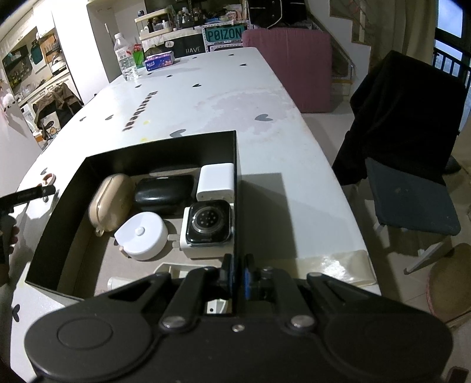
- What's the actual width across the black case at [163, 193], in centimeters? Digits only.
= 4.3
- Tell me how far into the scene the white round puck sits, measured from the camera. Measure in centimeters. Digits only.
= 20.1
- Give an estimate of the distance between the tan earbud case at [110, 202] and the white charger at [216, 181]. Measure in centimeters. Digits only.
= 11.9
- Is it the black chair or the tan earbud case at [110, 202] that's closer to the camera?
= tan earbud case
